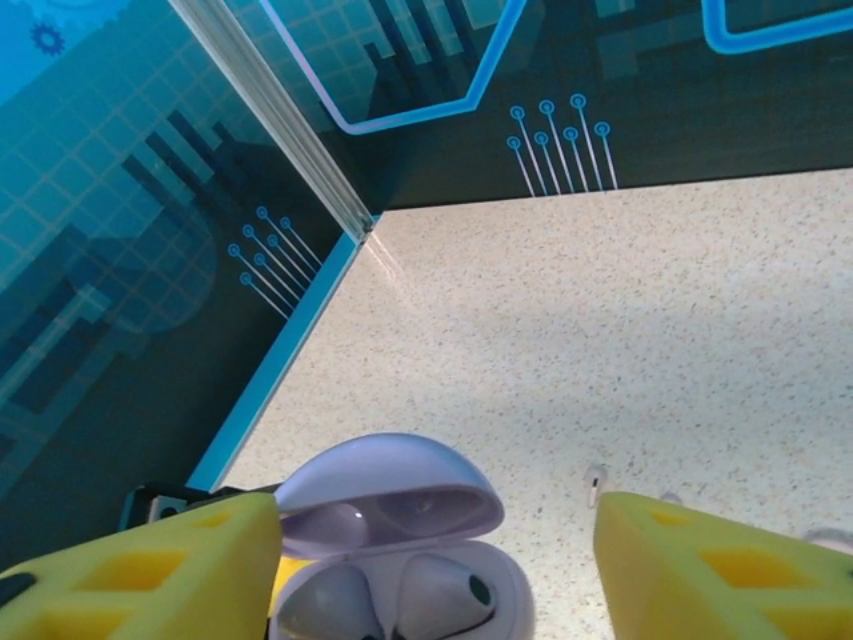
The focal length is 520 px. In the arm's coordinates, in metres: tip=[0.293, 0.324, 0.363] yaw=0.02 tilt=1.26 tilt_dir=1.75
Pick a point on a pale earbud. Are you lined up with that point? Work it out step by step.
Pale earbud: pixel (443, 603)
Spot straight below the gripper: (436, 519)
Gap right in the image: about -0.001 m
Gap up in the image: about -0.013 m
Image right, in the arm's axes = (cos(yaw), sin(yaw)) = (cos(0.02), sin(0.02)) = (1.000, 0.020)
Image up, in the arm's axes = (-sin(yaw), cos(yaw)) = (-0.020, 1.000)
Move = gap right * image right + gap up * image up = -0.001 * (1.000, 0.020) + (-0.013) * (-0.020, 1.000) = (-0.001, -0.013) m
Goal = tip + move = (0.293, 0.324) + (-0.001, -0.013) = (0.292, 0.311) m
Distance to move = sqrt((-0.001)^2 + (-0.013)^2) = 0.013 m
Lined up (within 0.02 m)? 0.013 < 0.02, so yes
